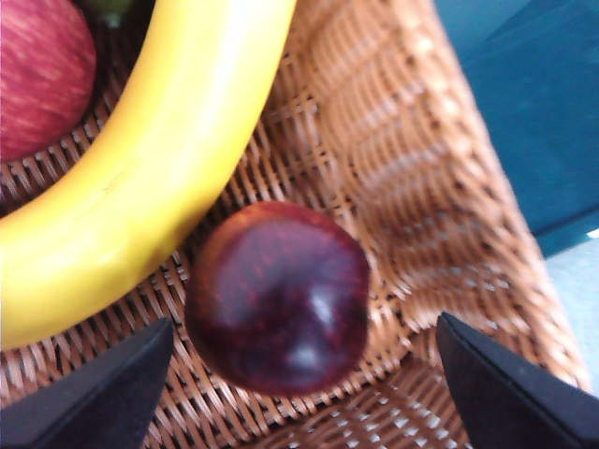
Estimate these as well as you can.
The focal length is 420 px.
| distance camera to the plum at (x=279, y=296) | 11.4 centimetres |
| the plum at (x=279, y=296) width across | 5.5 centimetres |
